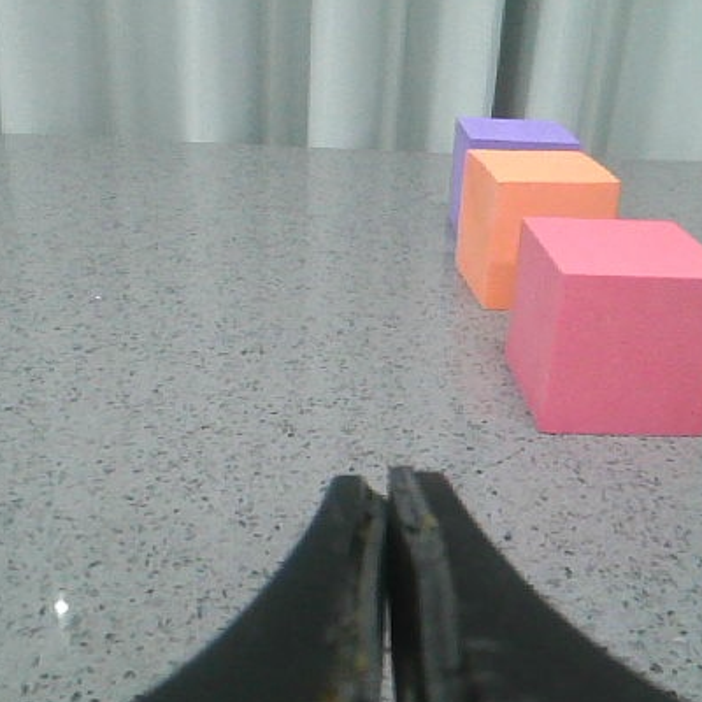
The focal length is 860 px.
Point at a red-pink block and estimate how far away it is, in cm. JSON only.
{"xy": [622, 316], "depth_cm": 28.6}
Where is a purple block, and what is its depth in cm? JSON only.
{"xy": [478, 132], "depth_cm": 48.2}
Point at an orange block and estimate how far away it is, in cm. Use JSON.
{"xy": [513, 185], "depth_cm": 37.9}
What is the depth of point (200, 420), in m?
0.299
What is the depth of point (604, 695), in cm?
6.5
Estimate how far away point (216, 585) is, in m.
0.225
